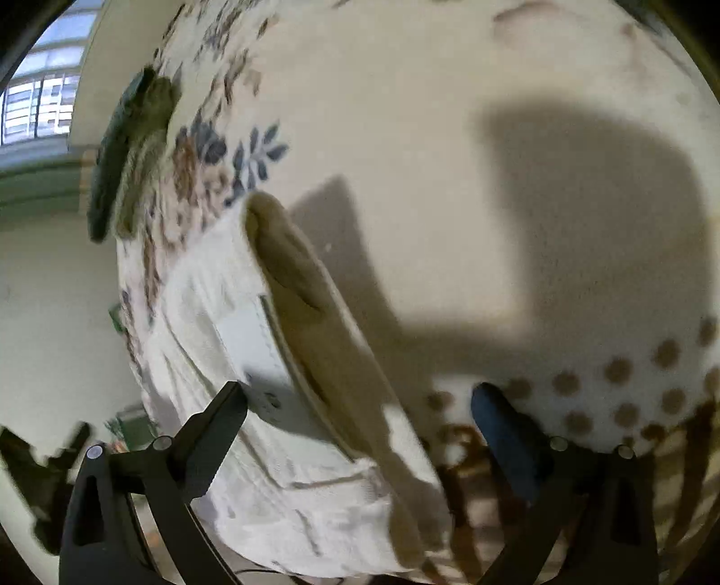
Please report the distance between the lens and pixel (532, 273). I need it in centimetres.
Maybe 7.7 centimetres.
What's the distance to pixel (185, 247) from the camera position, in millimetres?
254 millimetres, roughly.
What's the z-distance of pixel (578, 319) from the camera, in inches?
Close to 2.7 inches.
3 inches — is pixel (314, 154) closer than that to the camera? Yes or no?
No.
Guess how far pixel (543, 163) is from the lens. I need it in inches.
Estimated at 2.7 inches.
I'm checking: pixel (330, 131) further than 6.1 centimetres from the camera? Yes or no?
Yes.
